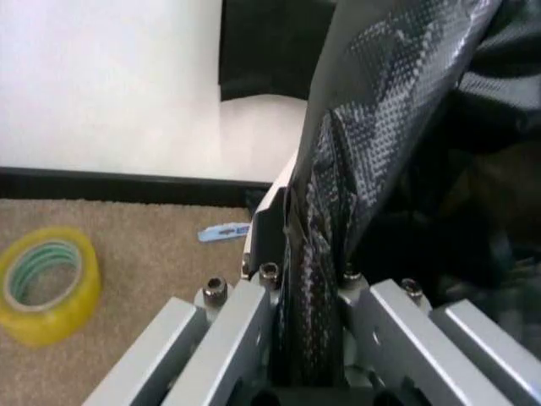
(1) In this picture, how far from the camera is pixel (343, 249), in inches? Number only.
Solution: 3.6
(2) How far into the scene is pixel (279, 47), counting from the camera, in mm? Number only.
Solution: 376
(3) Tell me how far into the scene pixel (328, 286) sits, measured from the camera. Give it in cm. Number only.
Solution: 8.7
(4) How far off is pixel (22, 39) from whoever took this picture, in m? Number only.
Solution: 0.341
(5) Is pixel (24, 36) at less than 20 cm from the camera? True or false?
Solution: False
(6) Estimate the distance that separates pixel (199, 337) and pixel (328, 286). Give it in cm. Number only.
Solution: 4.1
